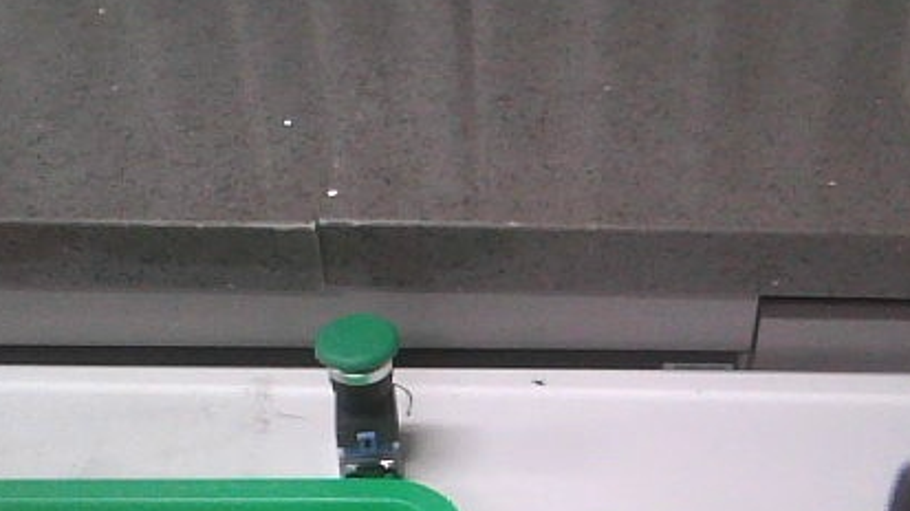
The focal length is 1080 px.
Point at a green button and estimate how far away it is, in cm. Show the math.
Pixel: (355, 342)
Endpoints: (316, 343), (397, 343)
Size in the image = 397 - 316 = 81 px
Real size ≈ 3.6 cm
Depth = focal length · real size / size in the image = 1080 · 3.6 / 81 = 48.0 cm
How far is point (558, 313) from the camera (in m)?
0.577
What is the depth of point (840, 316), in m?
0.578
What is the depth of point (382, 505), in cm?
46.7
